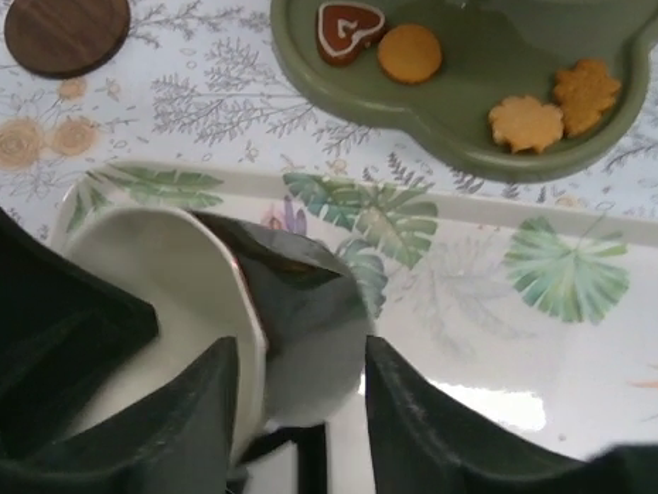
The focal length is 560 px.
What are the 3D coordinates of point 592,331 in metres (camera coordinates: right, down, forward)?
(0.148, 0.048, 0.315)

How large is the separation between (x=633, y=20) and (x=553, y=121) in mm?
105

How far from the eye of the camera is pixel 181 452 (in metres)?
0.08

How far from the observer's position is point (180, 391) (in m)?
0.10

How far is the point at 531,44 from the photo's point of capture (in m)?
0.38

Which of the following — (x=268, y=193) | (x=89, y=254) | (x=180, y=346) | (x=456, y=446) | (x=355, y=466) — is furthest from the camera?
(x=268, y=193)

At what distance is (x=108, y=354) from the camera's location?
172 millimetres

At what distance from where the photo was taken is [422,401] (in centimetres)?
9.8

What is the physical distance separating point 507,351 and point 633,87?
18.5cm

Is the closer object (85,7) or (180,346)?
(180,346)

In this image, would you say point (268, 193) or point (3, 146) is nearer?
point (268, 193)

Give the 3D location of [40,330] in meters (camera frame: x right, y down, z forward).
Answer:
(-0.080, 0.023, 0.149)

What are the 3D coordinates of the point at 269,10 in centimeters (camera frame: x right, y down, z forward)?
(-4.2, -16.6, 39.9)

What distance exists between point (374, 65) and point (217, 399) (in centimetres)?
31.1

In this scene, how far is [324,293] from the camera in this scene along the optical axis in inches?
6.53

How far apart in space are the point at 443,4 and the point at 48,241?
0.30 meters

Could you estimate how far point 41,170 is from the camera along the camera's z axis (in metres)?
0.36

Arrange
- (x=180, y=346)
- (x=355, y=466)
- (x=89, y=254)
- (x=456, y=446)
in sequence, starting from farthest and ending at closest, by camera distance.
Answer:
(x=355, y=466)
(x=180, y=346)
(x=89, y=254)
(x=456, y=446)

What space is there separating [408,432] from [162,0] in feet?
1.32

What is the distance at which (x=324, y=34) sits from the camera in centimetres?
37.5

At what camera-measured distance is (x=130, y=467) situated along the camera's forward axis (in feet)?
0.21

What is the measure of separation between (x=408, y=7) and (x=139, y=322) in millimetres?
304

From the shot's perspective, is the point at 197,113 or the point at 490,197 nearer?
the point at 490,197
